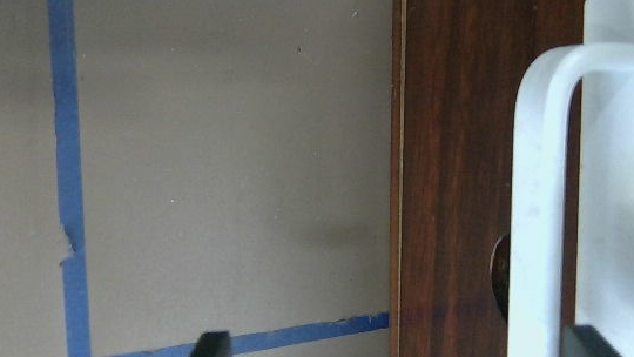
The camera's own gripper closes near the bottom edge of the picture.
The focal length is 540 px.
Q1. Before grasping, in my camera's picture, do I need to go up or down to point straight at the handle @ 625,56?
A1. Up.

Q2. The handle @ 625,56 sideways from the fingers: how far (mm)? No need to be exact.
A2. Right by 60 millimetres.

